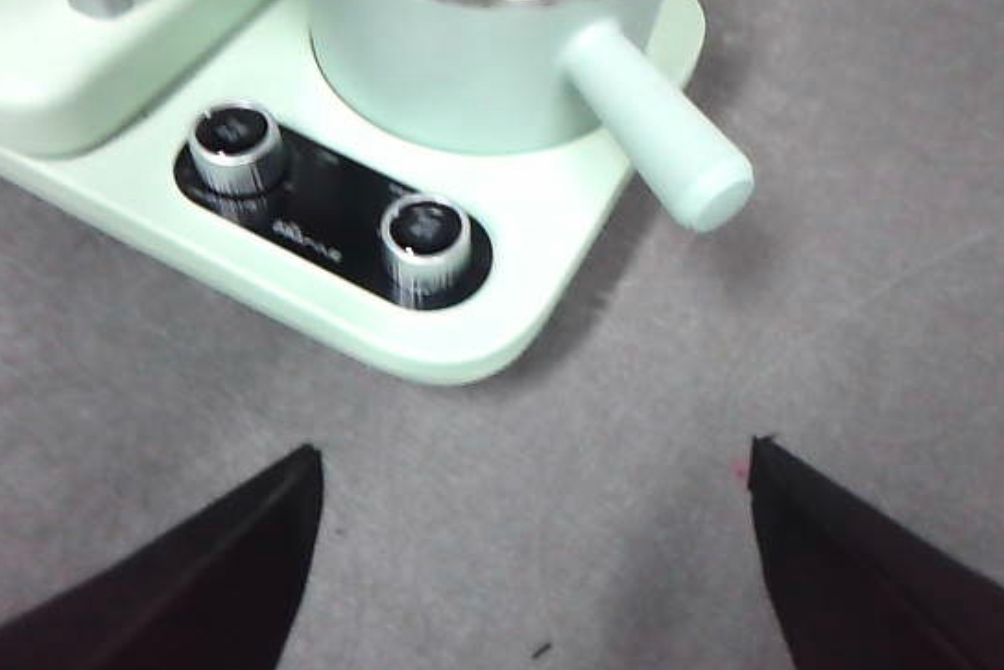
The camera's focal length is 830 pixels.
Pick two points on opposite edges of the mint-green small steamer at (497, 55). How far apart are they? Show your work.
Real span ≈ 13.7 cm
Opposite edges: (335, 89), (655, 23)
Span in the image = √((655 − 335)² + (89 − 23)²) = 327 px
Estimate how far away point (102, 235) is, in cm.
37.5
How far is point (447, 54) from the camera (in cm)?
30.6
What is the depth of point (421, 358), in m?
0.298
